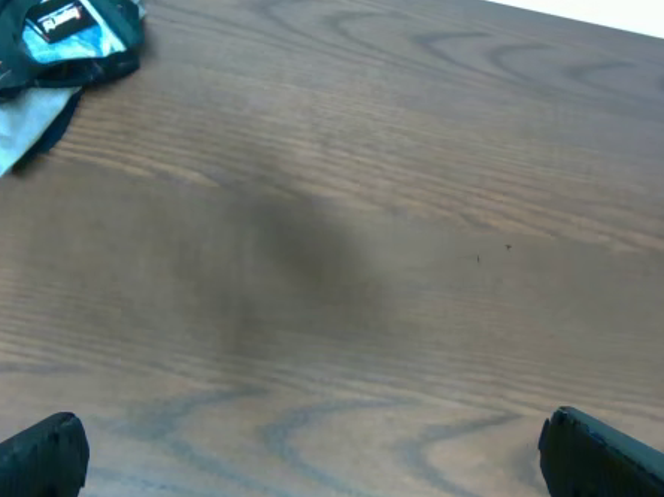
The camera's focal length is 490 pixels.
tool tip to the dark tag @ (58,18) (cm)	43.2
